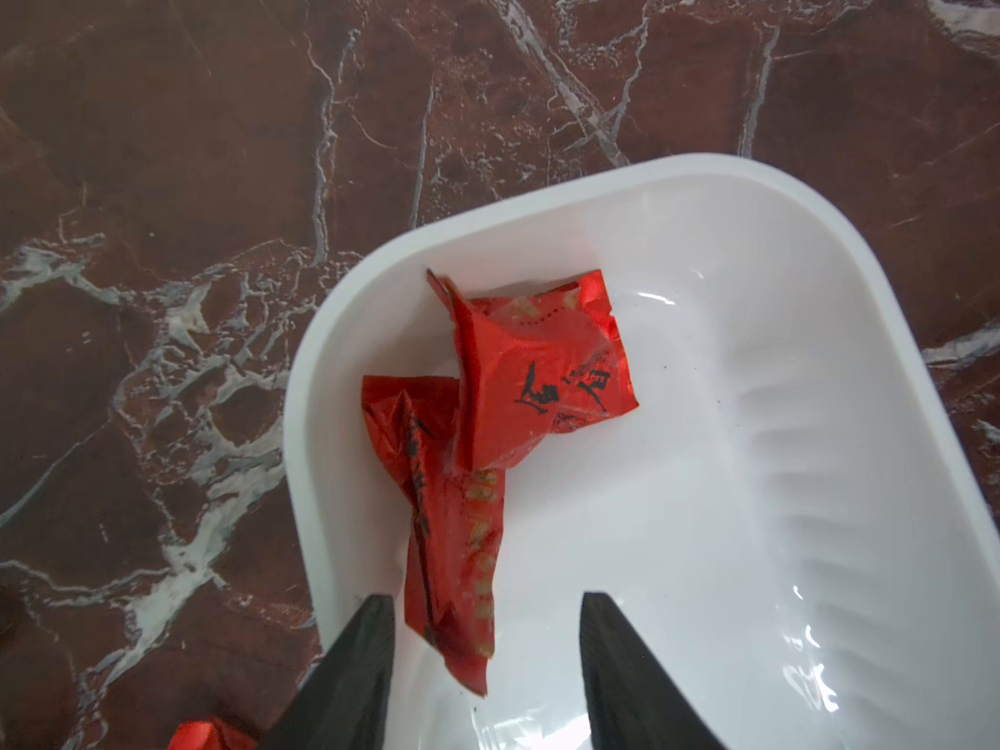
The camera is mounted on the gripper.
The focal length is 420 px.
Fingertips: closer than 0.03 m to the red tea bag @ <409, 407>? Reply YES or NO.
NO
